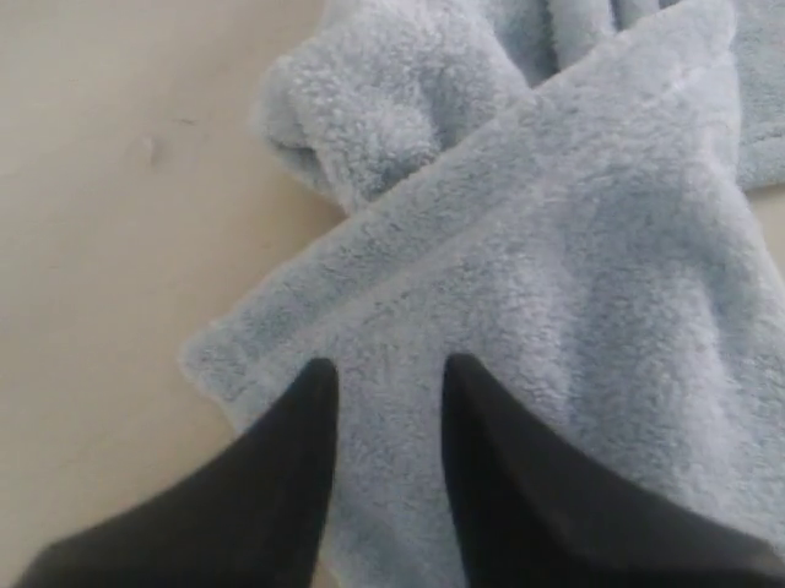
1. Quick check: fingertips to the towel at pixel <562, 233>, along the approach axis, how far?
5.6 cm
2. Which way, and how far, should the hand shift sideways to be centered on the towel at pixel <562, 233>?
4.5 cm right
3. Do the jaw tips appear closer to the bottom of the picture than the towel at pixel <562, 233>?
yes
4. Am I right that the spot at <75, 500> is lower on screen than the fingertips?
yes
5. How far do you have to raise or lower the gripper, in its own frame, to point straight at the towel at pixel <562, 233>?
2.3 cm up
